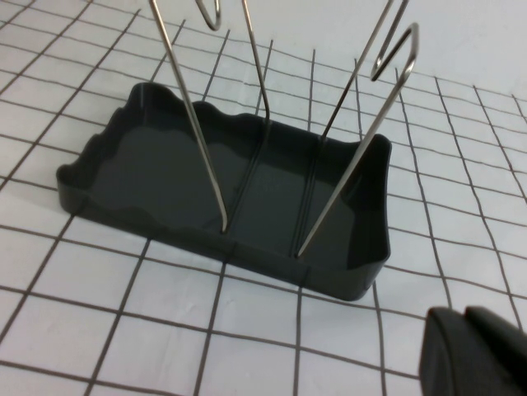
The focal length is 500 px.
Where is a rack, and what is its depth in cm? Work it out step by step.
Pixel: (164, 178)
Edge pixels: (115, 113), (389, 151)
Apparent size = √((389 - 115)² + (151 - 113)²) = 277 px
Real size ≈ 21.4 cm
Distance = focal length × real size / apparent size = 500 × 21.4 / 277 = 38.6 cm
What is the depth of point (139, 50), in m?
0.480
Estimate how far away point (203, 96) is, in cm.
45.0
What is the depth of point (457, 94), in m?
0.562
